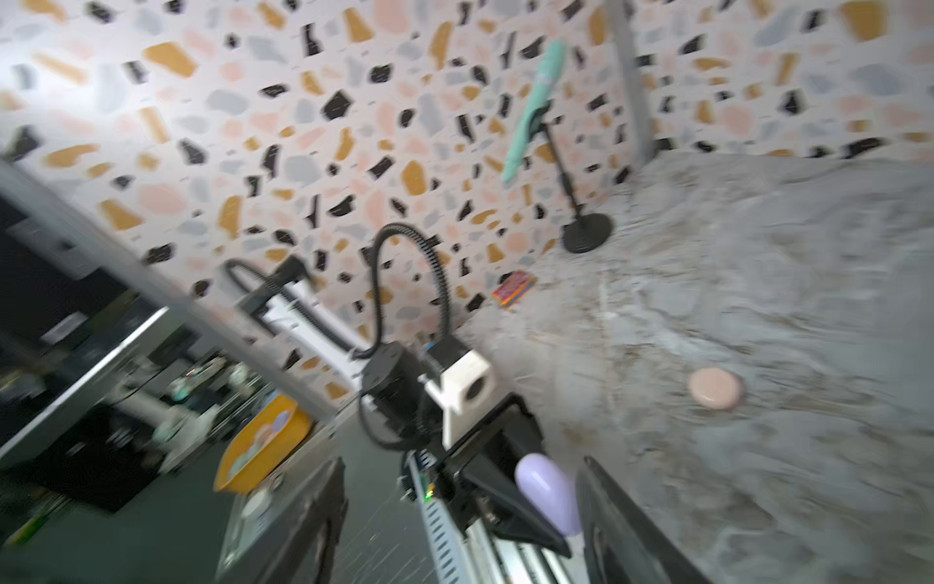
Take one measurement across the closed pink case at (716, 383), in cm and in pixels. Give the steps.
Real span ≈ 4.8 cm
Edge pixels: (708, 408), (722, 369)
Span in pixels = √((722 - 708)² + (408 - 369)²) = 41 px
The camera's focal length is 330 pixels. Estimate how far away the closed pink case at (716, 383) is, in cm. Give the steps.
Distance from the camera = focal length · real span / span in pixels = 330 · 4.8 / 41 = 38.6 cm
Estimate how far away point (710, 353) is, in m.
0.435
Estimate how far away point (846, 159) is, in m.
0.521
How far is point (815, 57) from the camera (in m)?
0.503
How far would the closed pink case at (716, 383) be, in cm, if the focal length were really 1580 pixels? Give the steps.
Distance from the camera = focal length · real span / span in pixels = 1580 · 4.8 / 41 = 185.0 cm
